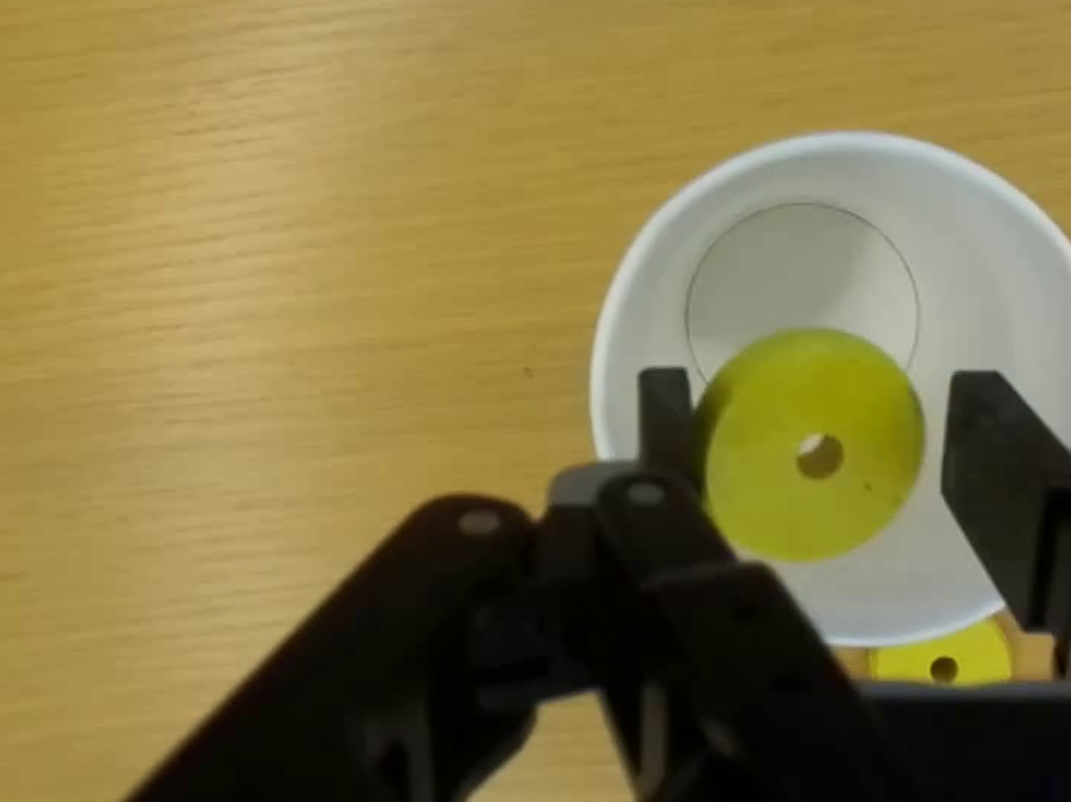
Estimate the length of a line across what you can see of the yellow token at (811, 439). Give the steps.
Actual span ≈ 3.9 cm
Edge pixels: (807, 561), (815, 329)
Span in the image = √((815 − 807)² + (561 − 329)²) = 232 px
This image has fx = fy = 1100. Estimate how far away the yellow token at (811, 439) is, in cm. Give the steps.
Distance from the camera = focal length × actual span ÷ span in the image = 1100 × 3.9 ÷ 232 = 18.5 cm
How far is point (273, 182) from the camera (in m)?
0.305
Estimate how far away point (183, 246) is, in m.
0.310
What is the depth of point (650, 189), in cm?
29.6
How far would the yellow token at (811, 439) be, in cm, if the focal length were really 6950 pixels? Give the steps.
Distance from the camera = focal length × actual span ÷ span in the image = 6950 × 3.9 ÷ 232 = 116.8 cm
